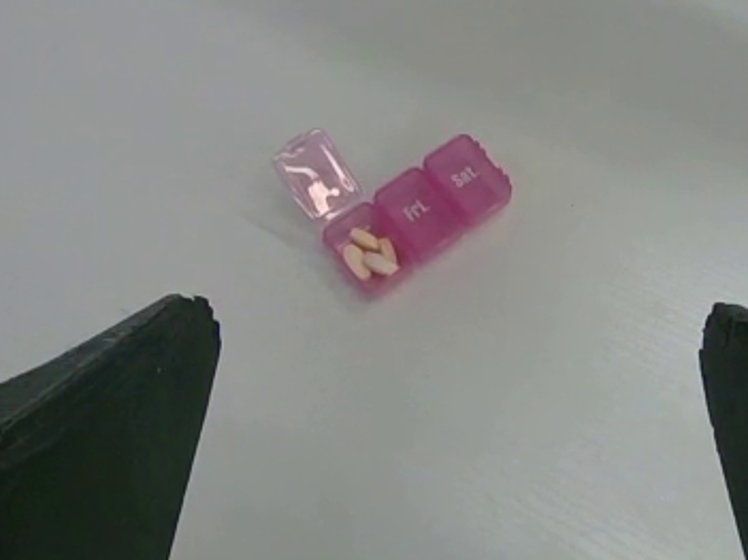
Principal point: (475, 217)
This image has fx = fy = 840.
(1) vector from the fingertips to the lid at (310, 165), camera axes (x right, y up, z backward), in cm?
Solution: (-7.1, 4.2, -22.7)
